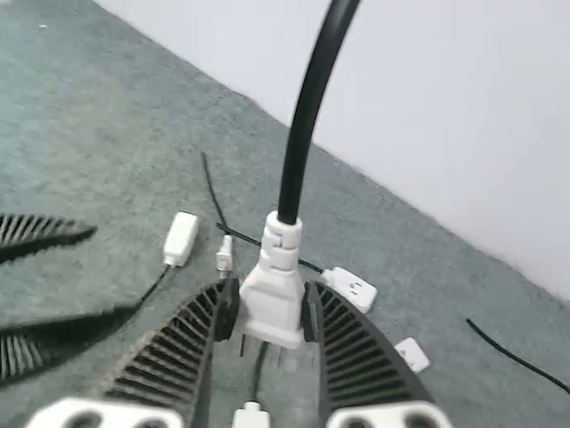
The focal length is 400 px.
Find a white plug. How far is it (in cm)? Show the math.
Pixel: (343, 281)
Edge pixels: (331, 270), (371, 302)
Apparent size = √((371 - 331)² + (302 - 270)²) = 51 px
Actual size ≈ 5.3 cm
Depth = focal length × actual size / apparent size = 400 × 5.3 / 51 = 41.6 cm
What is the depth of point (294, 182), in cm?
11.0
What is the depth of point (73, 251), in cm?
39.4
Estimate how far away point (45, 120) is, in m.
0.483
